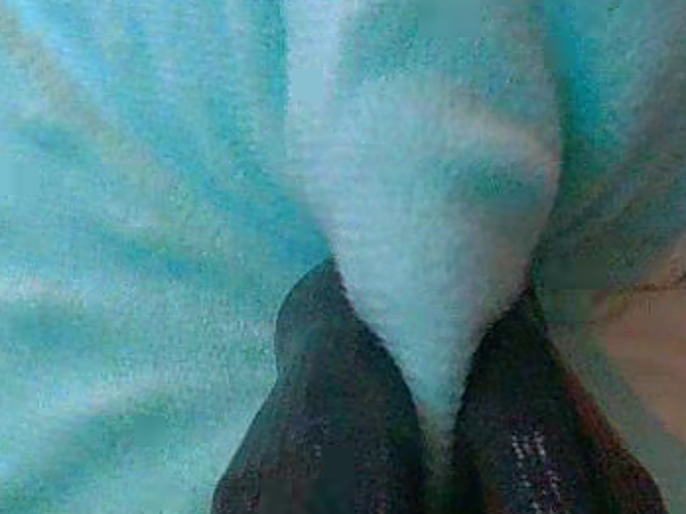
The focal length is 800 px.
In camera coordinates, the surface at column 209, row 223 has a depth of 104 millimeters.
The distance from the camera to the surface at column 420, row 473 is 65 millimeters.
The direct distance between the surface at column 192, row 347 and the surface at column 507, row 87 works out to 58 millimeters.
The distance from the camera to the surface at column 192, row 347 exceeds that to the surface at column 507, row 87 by 39 millimeters.
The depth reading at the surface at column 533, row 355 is 69 millimeters.
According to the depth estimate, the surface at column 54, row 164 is 110 millimeters from the camera.
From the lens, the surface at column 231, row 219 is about 102 millimeters away.
